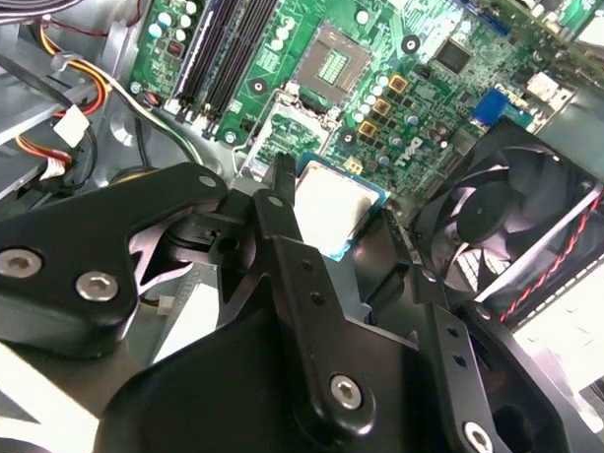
**Say which is nearer to the lens: the black fan seen at (500, 220) or the green motherboard seen at (431, 82).**
the black fan

**Distance, the spot at pixel (126, 82) to the cpu seen at (334, 202)?**
0.203 m

**distance from camera to the spot at pixel (126, 82)?**
0.270 m

**How far off is the green motherboard seen at (431, 82) from the black fan seen at (500, 220)?**
0.120 m

**So how far away from us is the cpu seen at (334, 202) in this picture?**
0.149 m

